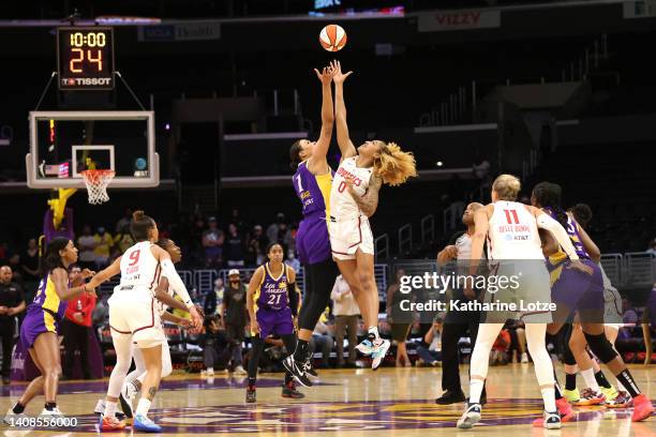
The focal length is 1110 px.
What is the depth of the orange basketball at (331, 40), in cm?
1021.1
